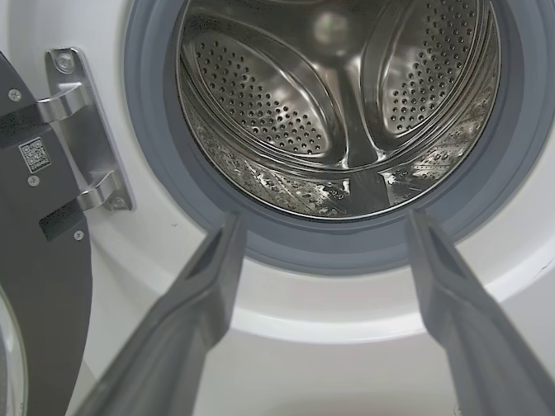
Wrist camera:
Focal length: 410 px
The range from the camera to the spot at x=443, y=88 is 71.9cm.
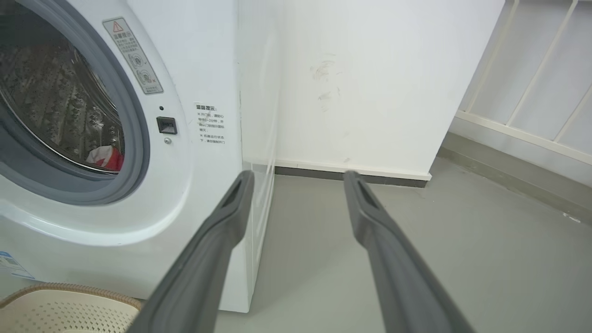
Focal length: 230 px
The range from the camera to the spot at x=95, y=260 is 44.3cm.
